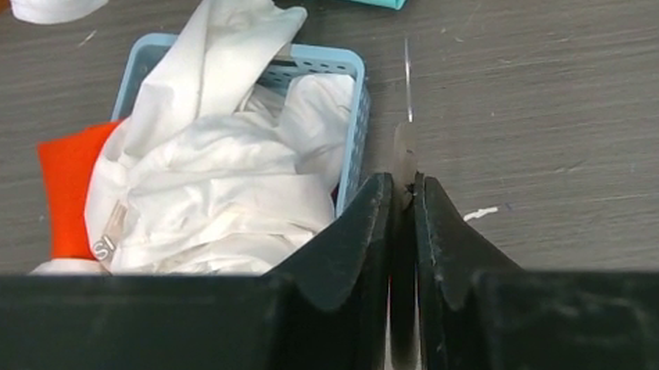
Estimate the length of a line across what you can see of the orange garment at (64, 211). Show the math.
Actual size ≈ 9.7 cm
Opposite edges: (56, 257), (79, 132)
Size in pixels = √((79 - 56)² + (257 - 132)²) = 127 px
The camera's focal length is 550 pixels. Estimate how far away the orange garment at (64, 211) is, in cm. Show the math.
Distance = focal length × actual size / size in pixels = 550 × 9.7 / 127 = 42.0 cm
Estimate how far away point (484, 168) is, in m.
0.493
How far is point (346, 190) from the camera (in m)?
0.417
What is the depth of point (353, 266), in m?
0.084
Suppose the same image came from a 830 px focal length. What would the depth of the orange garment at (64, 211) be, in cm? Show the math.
Distance = focal length × actual size / size in pixels = 830 × 9.7 / 127 = 63.4 cm
